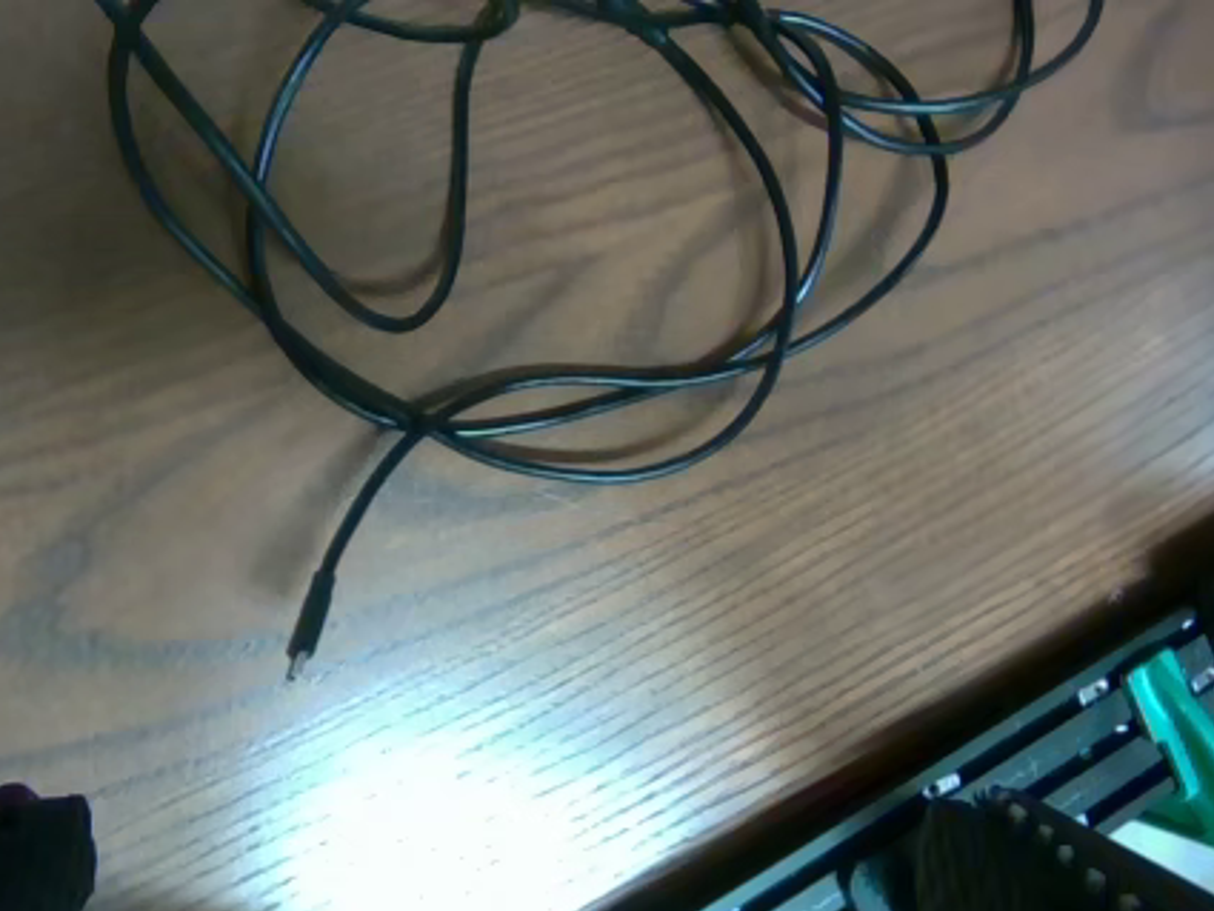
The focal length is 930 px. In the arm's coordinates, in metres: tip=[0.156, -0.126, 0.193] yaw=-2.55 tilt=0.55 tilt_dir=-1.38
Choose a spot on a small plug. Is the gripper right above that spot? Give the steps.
Small plug: at (312, 618)
Spot straight below the gripper: (354, 650)
Gap right in the picture ≈ -0.014 m
Gap up in the picture ≈ 0.010 m
Picture right, in the arm's axes = (cos(yaw), sin(yaw)) = (cos(-2.55), sin(-2.55)) = (-0.830, -0.558)
Picture up, in the arm's axes = (-sin(yaw), cos(yaw)) = (0.558, -0.830)
Move = gap right × picture right + gap up × picture up = -0.014 × (-0.830, -0.558) + 0.010 × (0.558, -0.830) = (0.017, 0.000) m
Target = tip + move = (0.156, -0.126) + (0.017, 0.000) = (0.173, -0.126) m
Length of the move = √(0.017² + 0.000²) = 0.017 m
Lined up (within 0.02 m)? 0.017 < 0.02, so yes
